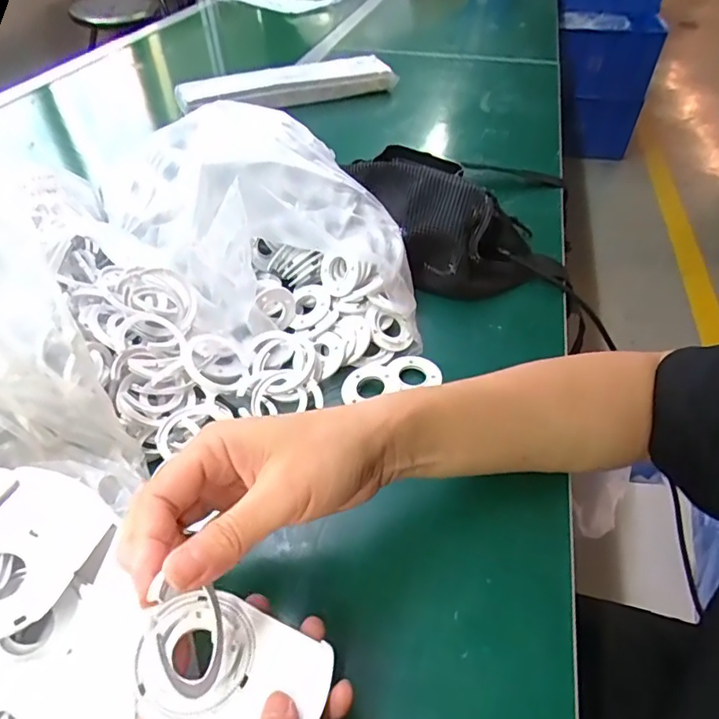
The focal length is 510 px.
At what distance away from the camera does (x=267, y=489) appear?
0.722 ft

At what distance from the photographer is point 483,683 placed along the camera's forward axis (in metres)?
0.261

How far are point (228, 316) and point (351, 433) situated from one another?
21.8 centimetres

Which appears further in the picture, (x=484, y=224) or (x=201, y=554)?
(x=484, y=224)

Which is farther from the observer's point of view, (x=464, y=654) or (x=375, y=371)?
(x=375, y=371)

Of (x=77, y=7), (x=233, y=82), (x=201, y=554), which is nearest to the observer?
(x=201, y=554)

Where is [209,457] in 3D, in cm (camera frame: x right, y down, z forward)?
(-6.8, 4.4, 23.3)

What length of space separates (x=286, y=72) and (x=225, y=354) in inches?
39.95

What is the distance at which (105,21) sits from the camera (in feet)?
7.141

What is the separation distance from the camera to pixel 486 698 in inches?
10.10

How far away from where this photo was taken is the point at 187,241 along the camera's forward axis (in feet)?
1.393

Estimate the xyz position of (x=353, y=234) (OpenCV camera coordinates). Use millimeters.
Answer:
(-5, -111, 458)

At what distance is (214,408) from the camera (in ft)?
1.168

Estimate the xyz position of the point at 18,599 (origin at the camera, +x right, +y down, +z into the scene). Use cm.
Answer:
(-16.3, 11.4, 24.6)

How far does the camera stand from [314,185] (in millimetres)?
451

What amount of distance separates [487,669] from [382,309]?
0.865 feet

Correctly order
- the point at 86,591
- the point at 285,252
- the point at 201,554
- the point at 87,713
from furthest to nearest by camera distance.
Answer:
the point at 285,252, the point at 86,591, the point at 87,713, the point at 201,554

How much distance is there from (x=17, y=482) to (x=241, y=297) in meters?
0.198

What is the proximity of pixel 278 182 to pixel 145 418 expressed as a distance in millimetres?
233

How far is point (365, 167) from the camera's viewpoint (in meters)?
0.576

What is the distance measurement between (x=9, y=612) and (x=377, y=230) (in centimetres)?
35.8

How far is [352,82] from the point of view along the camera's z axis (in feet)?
3.190

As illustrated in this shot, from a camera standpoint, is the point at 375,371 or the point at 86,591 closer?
the point at 86,591
